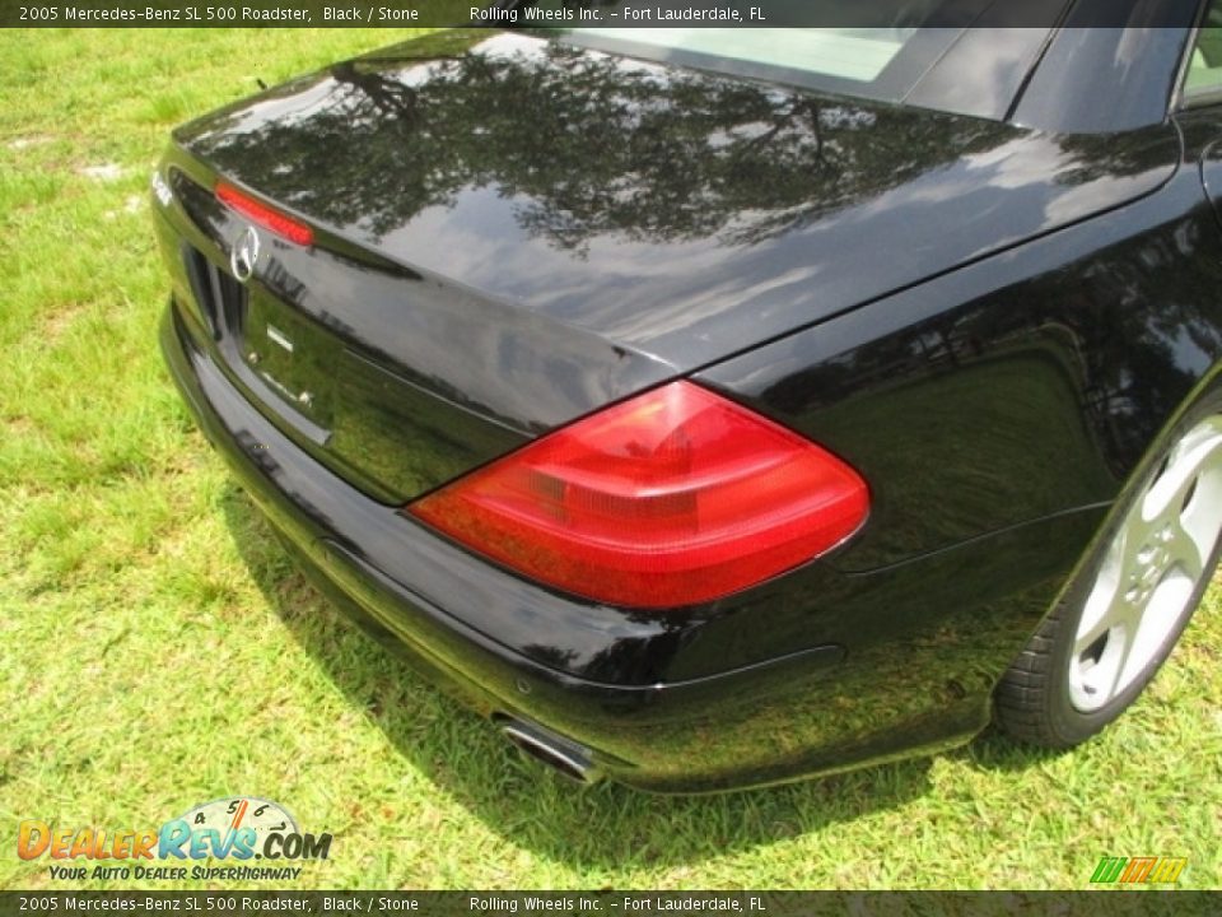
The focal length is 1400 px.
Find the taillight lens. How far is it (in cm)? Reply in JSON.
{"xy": [657, 501], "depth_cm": 146.0}
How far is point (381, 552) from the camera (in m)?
1.63
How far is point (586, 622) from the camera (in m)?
1.51
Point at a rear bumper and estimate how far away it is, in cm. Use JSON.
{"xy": [512, 617], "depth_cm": 153.9}
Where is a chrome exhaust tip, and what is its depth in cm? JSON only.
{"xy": [551, 752], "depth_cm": 166.1}
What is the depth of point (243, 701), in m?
2.10
